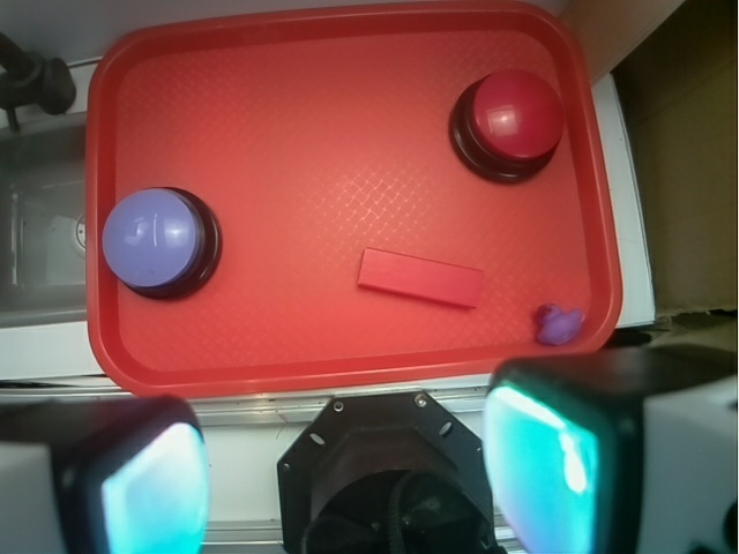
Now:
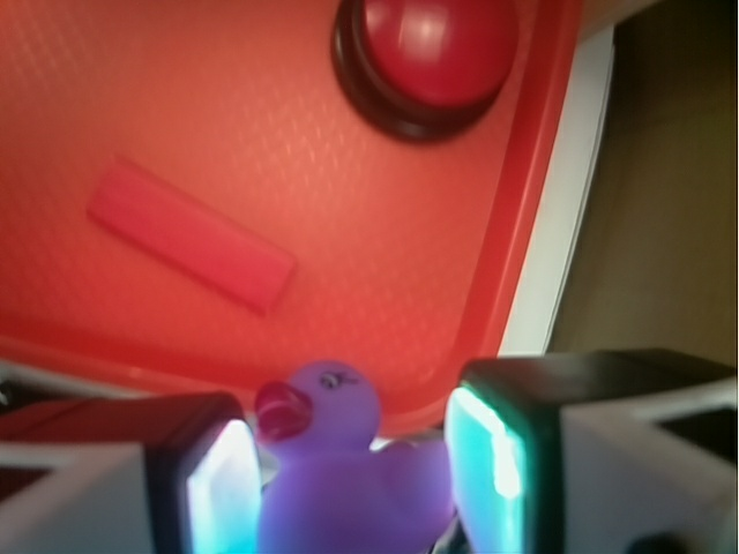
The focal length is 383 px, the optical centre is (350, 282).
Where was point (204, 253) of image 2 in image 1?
[430, 284]
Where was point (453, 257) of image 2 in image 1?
[568, 240]
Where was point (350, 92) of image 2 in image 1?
[474, 169]
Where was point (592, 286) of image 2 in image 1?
[663, 226]
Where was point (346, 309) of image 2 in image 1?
[517, 293]
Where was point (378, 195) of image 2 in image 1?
[509, 219]
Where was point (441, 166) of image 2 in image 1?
[539, 189]
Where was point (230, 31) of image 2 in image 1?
[396, 160]
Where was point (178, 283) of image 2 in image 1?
[416, 308]
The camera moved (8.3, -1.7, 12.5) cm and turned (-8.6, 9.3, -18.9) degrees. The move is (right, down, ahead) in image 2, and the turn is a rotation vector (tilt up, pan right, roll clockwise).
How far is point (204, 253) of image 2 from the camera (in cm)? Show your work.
Match in image 1: (430, 284)
Lens distortion: small
Without the rotation = (430, 284) rotated by (8.6, -9.3, 18.9) degrees = (372, 243)
Shift in x = 372 - 204 = 168 px
Pixels from centre = 372 - 350 = 22 px
Depth = (focal length * move right - pixels from centre * move ahead) / shift = (383 * 8.3 - 22 * 12.5) / 168 = (3178.9 - 275) / 168 = 2903.9 / 168 = 17.3 cm
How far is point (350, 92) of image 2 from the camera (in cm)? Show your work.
Match in image 1: (474, 169)
Lens distortion: small
Without the rotation = (474, 169) rotated by (8.6, -9.3, 18.9) degrees = (452, 149)
Shift in x = 452 - 350 = 102 px
Pixels from centre = 452 - 350 = 102 px
Depth = (focal length * move right - pixels from centre * move ahead) / shift = (383 * 8.3 - 102 * 12.5) / 102 = (3178.9 - 1275) / 102 = 1903.9 / 102 = 18.7 cm
